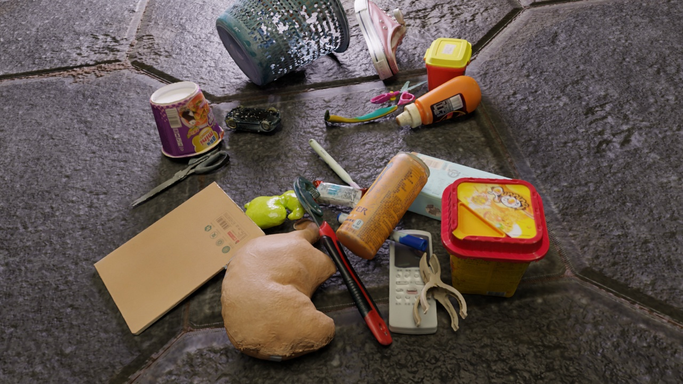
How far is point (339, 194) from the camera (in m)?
0.715
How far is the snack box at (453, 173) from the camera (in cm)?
70.1
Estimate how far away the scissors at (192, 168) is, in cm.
81.8
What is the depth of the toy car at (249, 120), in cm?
88.5
